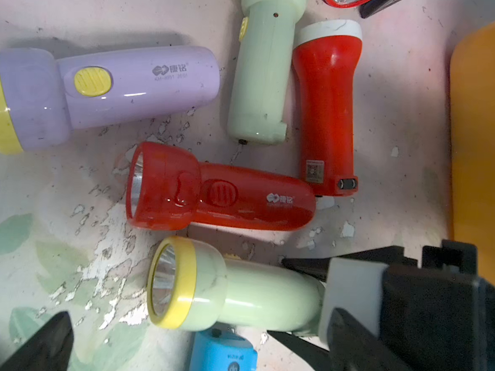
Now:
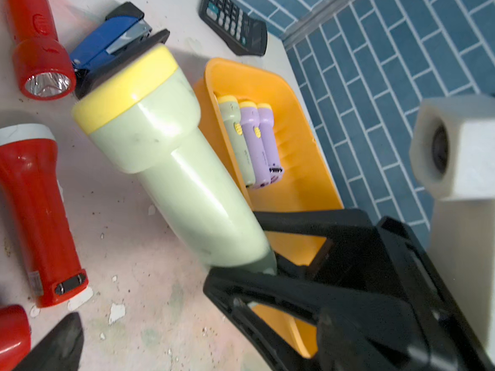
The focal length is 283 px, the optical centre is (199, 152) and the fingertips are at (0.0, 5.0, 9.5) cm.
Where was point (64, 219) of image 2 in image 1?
[351, 124]
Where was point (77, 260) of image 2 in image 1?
[351, 166]
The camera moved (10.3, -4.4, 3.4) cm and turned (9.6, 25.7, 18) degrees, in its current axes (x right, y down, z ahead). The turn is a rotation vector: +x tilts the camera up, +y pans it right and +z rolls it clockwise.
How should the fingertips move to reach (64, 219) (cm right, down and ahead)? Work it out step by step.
In image 1: (351, 124)
Lens distortion: small
Without the rotation = (351, 124) rotated by (-9.6, -25.7, -18) degrees = (206, 151)
Parallax in x = 206 - 64 = 142 px
Pixels from centre = 206 - 199 = 7 px
Depth = (focal length * move right - pixels from centre * move ahead) / parallax = (283 * 10.3 - 7 * 3.4) / 142 = (2914.9 - 23.8) / 142 = 2891.1 / 142 = 20.4 cm
Right of the camera ≈ -9.7 cm
Down from the camera ≈ 4.5 cm
Offset = (right, down, depth) - fingertips = (-9.7, 4.5, 20.4) - (0.0, 5.0, 9.5) = (-9.7, -0.5, 10.9) cm
Between the fingers? no
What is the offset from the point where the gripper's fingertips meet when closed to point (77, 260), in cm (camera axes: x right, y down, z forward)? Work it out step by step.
In image 1: (351, 166)
Lens distortion: small
Without the rotation = (351, 166) rotated by (-9.6, -25.7, -18) degrees = (218, 186)
Parallax in x = 218 - 77 = 141 px
Pixels from centre = 218 - 199 = 19 px
Depth = (focal length * move right - pixels from centre * move ahead) / parallax = (283 * 10.3 - 19 * 3.4) / 141 = (2914.9 - 64.6) / 141 = 2850.3 / 141 = 20.2 cm
Right of the camera ≈ -8.7 cm
Down from the camera ≈ 7.1 cm
Offset = (right, down, depth) - fingertips = (-8.7, 7.1, 20.2) - (0.0, 5.0, 9.5) = (-8.7, 2.1, 10.7) cm
Between the fingers? no
